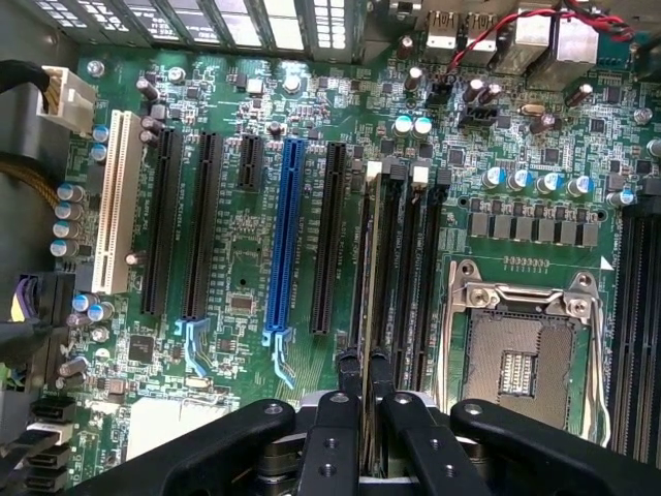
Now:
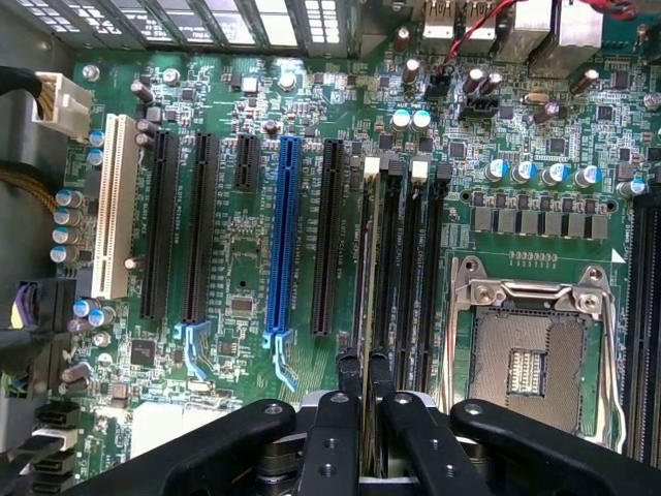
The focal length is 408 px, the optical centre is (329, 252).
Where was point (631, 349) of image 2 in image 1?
[617, 353]
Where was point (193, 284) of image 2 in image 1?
[194, 281]
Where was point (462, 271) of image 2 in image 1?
[458, 274]
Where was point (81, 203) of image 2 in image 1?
[82, 197]
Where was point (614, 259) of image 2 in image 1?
[602, 266]
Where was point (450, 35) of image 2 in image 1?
[453, 46]
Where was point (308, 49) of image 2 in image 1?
[313, 53]
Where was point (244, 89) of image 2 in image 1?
[249, 90]
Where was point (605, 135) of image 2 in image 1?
[597, 147]
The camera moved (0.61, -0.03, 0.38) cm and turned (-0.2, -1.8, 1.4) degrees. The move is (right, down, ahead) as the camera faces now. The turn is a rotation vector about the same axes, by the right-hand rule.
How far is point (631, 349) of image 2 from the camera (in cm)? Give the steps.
In image 1: (617, 353)
Lens distortion: small
Without the rotation = (617, 353) rotated by (0.2, 1.8, -1.4) degrees = (639, 346)
Shift in x = 639 - 631 = 8 px, too small to triangulate
Estimated depth ≈ 18.1 cm
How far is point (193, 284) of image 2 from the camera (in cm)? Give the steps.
In image 1: (194, 281)
Lens distortion: small
Without the rotation = (194, 281) rotated by (0.2, 1.8, -1.4) degrees = (209, 282)
Shift in x = 209 - 193 = 16 px
Pixels from centre = 209 - 329 = -120 px
Depth = (focal length · move right - pixels from centre · move ahead) / shift = (408 · 0.61 - (-120) · 0.38) / 16 = (248.88 - (-45.6)) / 16 = 294.48 / 16 = 18.4 cm
